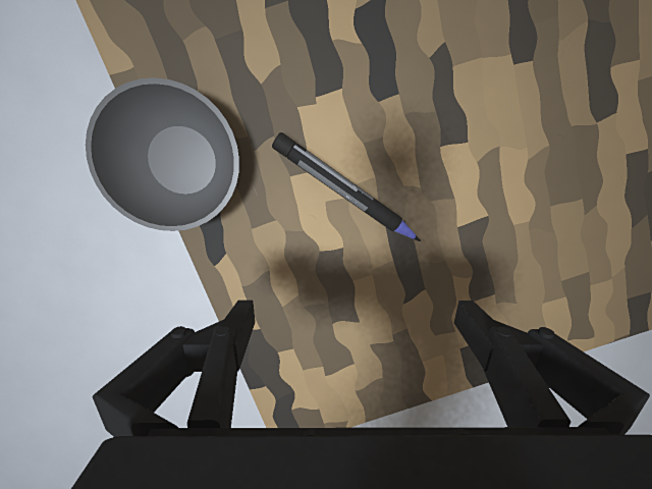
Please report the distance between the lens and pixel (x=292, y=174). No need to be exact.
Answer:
~211 mm
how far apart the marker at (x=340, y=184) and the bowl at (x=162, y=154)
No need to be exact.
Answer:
~121 mm
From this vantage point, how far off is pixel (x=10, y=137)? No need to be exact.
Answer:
~195 mm
